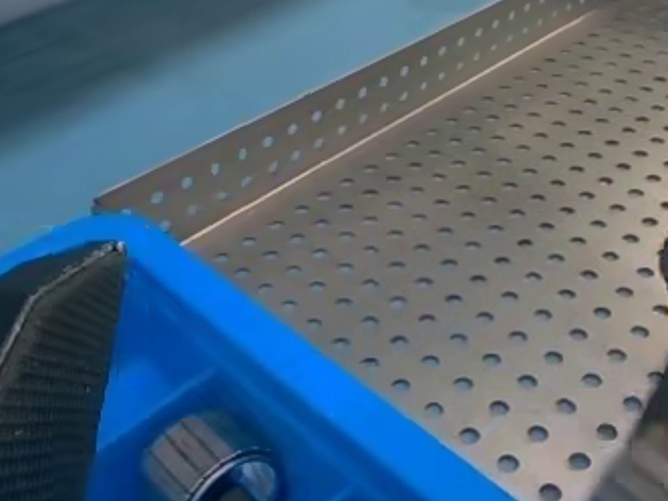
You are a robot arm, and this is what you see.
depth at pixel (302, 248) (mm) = 328
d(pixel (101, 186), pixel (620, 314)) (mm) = 237
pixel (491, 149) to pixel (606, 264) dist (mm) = 93
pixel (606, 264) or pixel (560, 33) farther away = pixel (560, 33)
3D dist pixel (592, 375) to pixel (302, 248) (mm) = 124
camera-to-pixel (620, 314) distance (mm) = 282
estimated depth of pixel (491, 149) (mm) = 375
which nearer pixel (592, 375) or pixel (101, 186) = pixel (592, 375)
